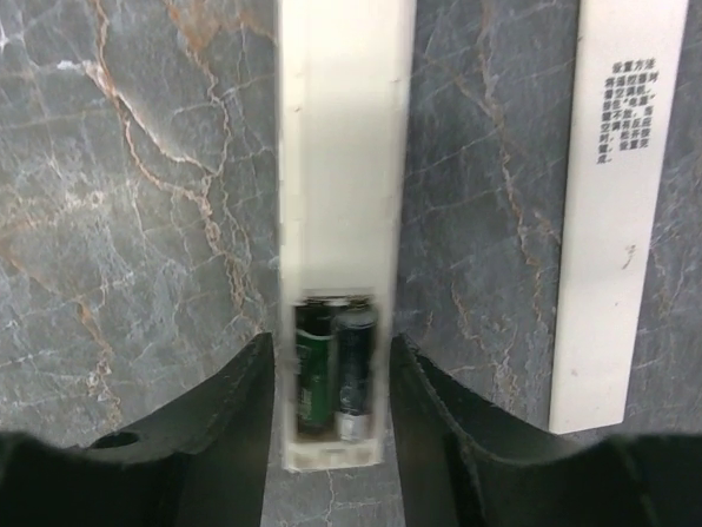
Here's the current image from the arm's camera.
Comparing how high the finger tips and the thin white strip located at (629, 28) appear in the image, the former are lower.
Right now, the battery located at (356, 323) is 15 mm from the gripper tips.
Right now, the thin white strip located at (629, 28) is 116 mm from the gripper tips.
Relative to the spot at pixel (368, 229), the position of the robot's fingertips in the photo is lower.
